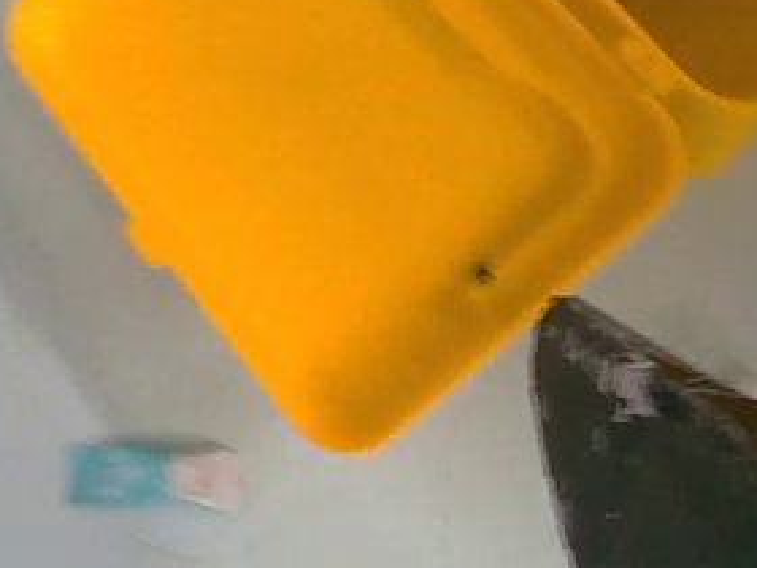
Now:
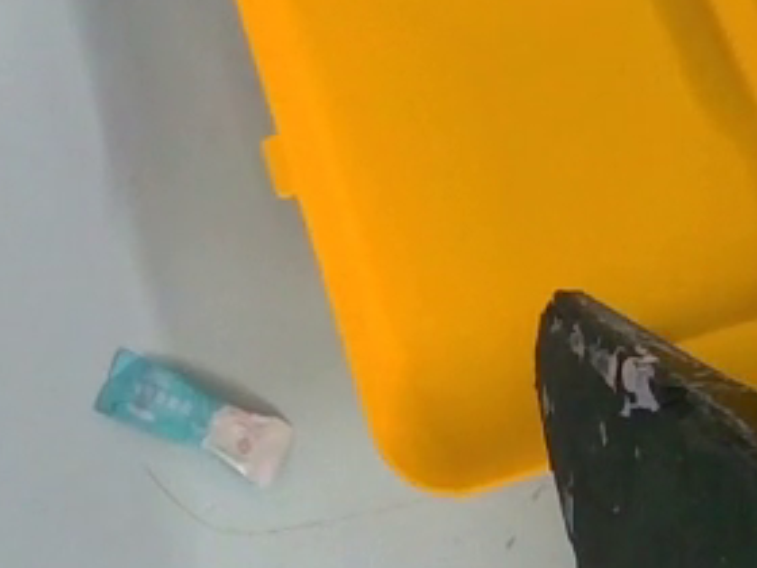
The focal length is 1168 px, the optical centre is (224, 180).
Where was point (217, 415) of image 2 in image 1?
[171, 466]
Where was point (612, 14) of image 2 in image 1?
[357, 29]
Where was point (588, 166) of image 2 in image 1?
[383, 152]
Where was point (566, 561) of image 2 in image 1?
[492, 470]
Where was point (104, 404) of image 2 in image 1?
[76, 497]
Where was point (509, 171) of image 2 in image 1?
[325, 179]
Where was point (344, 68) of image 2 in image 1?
[167, 145]
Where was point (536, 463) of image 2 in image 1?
[427, 397]
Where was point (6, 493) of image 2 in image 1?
out of view
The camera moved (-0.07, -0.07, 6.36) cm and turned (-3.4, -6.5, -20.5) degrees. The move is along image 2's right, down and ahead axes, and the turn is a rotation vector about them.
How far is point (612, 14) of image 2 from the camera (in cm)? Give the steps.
In image 1: (357, 29)
Lens distortion: small
Corrected for the turn = (357, 29) rotated by (3.4, 6.5, 20.5) degrees = (551, 37)
Parallax in x = 551 - 612 = -61 px
Pixels from centre = 551 - 224 = 327 px
Depth = (focal length * move right - pixels from centre * move ahead) / parallax = (1168 * (-0.07) - 327 * 6.36) / (-61) = (-81.76 - 2079.72) / (-61) = -2161.48 / (-61) = 35.4 cm
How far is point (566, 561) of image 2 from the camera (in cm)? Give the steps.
In image 1: (492, 470)
Lens distortion: small
Corrected for the turn = (492, 470) rotated by (3.4, 6.5, 20.5) degrees = (518, 505)
Parallax in y = 505 - 561 = -56 px
Pixels from centre = 505 - 180 = 325 px
Depth = (focal length * move down - pixels from centre * move ahead) / parallax = (1168 * (-0.07) - 325 * 6.36) / (-56) = (-81.76 - 2067) / (-56) = -2148.76 / (-56) = 38.4 cm
